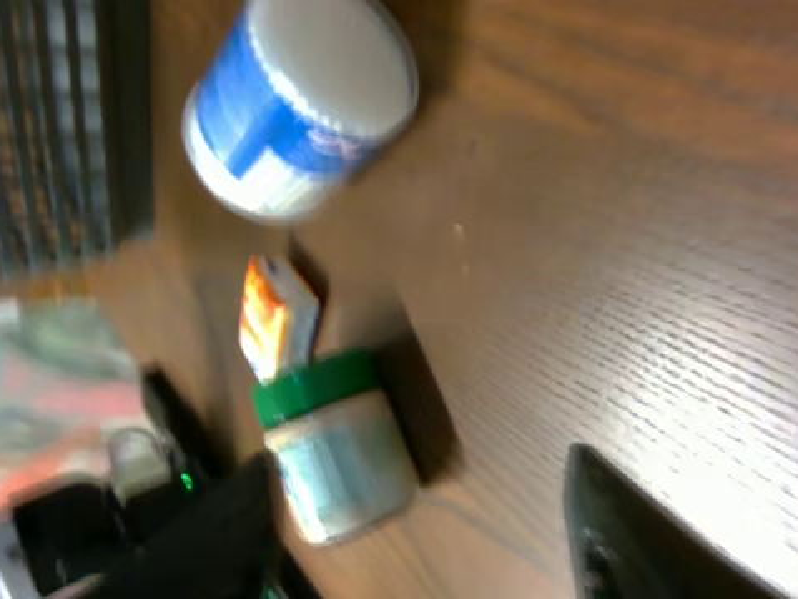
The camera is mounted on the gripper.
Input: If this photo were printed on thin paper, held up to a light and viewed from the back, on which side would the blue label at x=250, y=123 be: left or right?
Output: Right.
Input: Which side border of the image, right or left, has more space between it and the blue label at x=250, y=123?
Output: Right.
